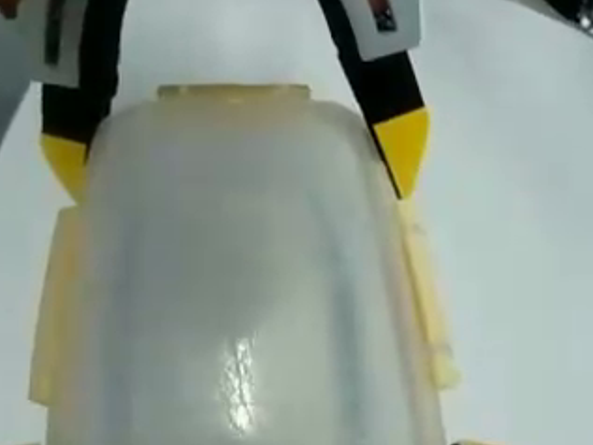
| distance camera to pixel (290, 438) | 89 mm |
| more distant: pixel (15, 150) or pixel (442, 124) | pixel (442, 124) |
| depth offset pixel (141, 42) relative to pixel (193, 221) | 168 mm |
